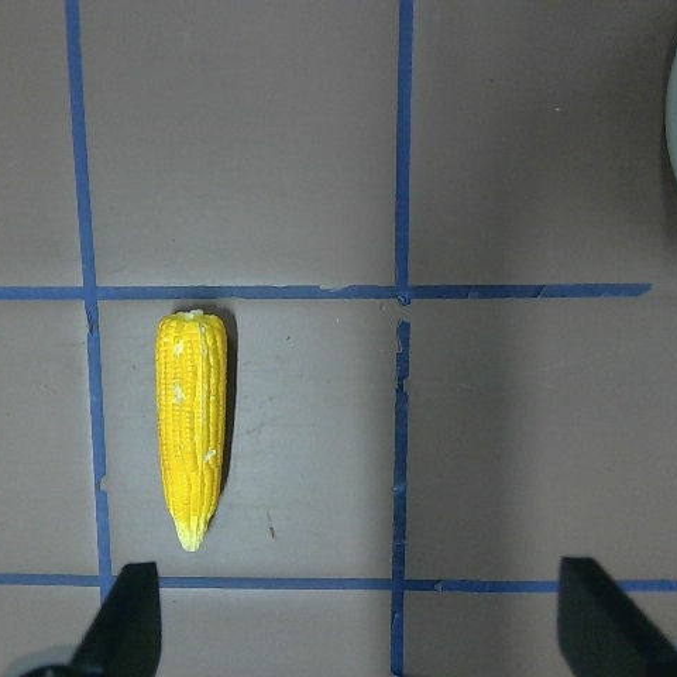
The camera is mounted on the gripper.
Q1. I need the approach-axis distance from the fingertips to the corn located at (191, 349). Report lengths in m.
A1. About 0.310 meters along the axis.

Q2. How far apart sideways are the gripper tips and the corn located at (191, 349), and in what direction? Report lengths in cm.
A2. 9.5 centimeters to the left to line up with the corn located at (191, 349).

